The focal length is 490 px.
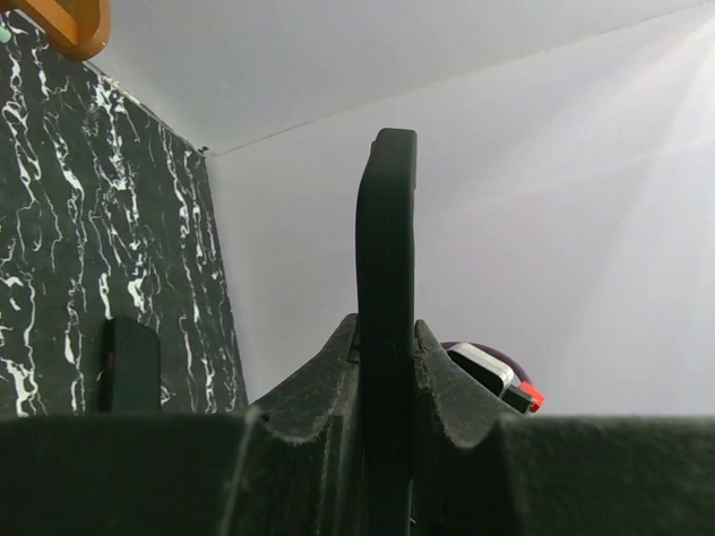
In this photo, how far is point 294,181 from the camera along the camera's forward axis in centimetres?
88.9

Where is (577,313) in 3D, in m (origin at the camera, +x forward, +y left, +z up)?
(0.717, -0.334, -0.069)

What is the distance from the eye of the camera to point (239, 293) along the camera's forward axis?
0.847m

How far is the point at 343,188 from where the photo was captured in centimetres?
86.5

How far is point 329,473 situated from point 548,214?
0.768 metres

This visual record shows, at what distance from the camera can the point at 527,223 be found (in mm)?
764

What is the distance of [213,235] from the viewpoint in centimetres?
82.7

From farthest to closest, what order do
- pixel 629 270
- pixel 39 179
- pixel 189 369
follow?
pixel 629 270
pixel 189 369
pixel 39 179

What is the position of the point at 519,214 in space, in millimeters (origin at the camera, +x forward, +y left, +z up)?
(770, -262, 86)

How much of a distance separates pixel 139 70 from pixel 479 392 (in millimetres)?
749

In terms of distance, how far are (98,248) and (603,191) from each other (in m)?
0.699

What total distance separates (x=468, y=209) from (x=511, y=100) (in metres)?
0.205

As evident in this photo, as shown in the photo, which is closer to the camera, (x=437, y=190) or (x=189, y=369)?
(x=189, y=369)

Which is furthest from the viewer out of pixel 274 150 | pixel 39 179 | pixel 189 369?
pixel 274 150

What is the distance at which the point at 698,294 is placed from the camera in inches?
26.49

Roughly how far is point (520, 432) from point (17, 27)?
665mm

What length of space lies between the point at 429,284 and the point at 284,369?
0.911 ft

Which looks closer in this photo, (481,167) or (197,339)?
(197,339)

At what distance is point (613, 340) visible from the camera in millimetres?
695

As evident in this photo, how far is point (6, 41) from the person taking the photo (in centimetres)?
50.0

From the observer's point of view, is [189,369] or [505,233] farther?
[505,233]

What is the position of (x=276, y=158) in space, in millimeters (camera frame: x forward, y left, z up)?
(907, 145, 199)

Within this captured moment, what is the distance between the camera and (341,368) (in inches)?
4.03
